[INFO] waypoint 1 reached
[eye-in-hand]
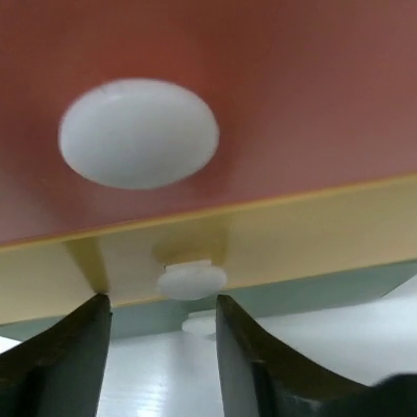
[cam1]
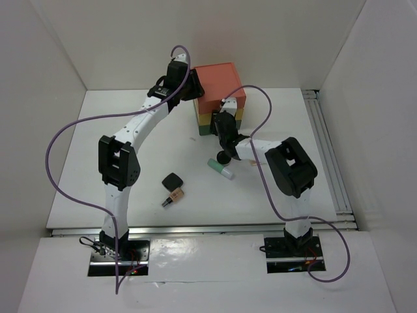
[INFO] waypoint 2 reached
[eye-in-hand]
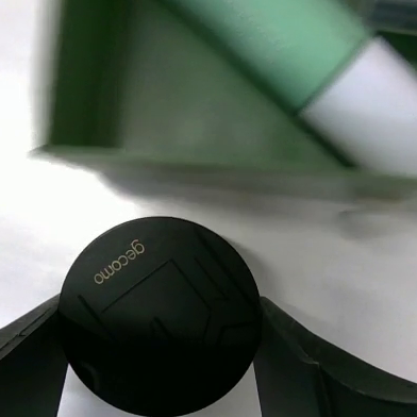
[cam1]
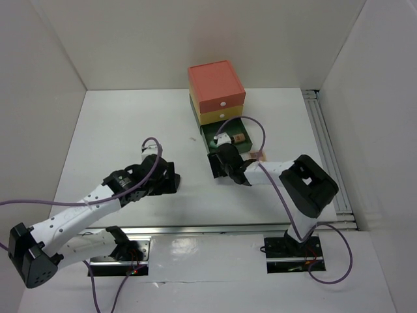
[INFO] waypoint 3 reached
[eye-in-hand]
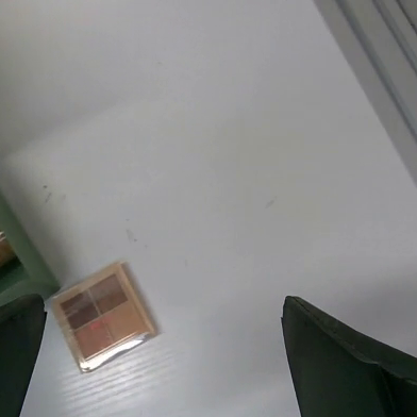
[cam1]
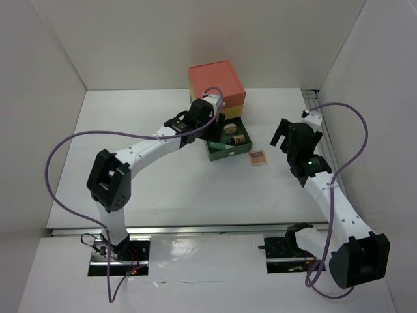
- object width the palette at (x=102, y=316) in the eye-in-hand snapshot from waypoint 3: 6.9 centimetres.
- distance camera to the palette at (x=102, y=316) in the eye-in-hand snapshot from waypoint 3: 33.9 centimetres.
